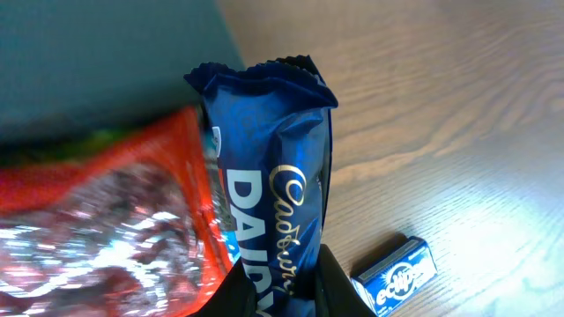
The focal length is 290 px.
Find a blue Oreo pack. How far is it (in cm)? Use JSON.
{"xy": [389, 283], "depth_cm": 24.3}
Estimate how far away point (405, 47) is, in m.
0.293
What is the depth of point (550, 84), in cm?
38.7
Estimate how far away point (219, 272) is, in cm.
15.5
